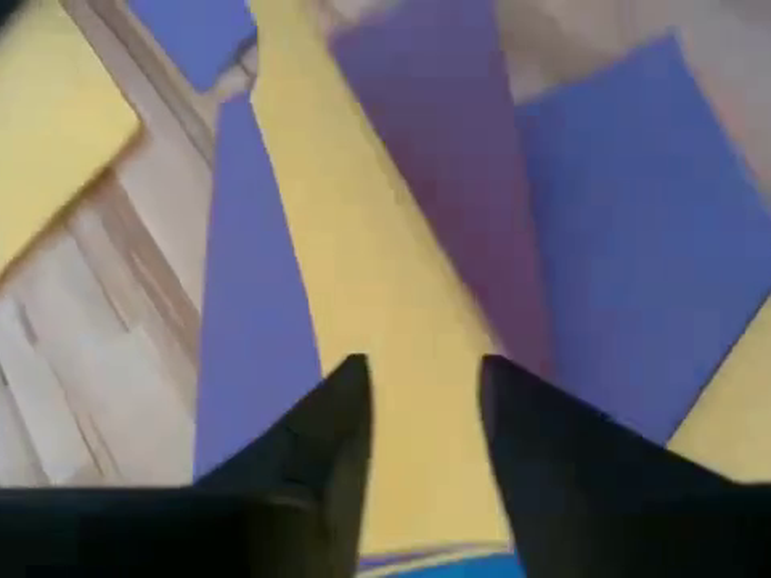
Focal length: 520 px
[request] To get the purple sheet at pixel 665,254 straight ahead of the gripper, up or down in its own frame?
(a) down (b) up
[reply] (a)
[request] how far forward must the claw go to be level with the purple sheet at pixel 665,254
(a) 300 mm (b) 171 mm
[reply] (b)
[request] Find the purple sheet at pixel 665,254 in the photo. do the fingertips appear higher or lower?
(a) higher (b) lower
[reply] (b)
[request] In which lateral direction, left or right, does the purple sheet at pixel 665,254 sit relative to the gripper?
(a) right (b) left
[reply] (a)
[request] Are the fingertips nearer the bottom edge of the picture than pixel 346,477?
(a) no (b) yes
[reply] (a)
